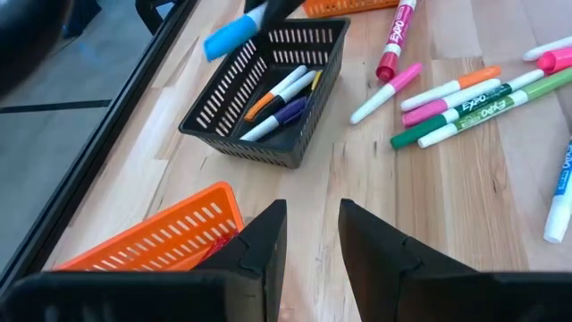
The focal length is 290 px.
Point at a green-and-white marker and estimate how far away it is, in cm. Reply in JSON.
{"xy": [406, 138], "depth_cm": 23.4}
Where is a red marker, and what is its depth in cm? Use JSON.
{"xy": [386, 70], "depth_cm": 27.9}
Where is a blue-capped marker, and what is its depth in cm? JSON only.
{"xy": [233, 35], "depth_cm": 17.8}
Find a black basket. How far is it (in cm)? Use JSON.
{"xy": [305, 41], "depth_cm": 30.3}
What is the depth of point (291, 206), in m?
0.243
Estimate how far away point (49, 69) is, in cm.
259.4
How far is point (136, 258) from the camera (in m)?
0.220
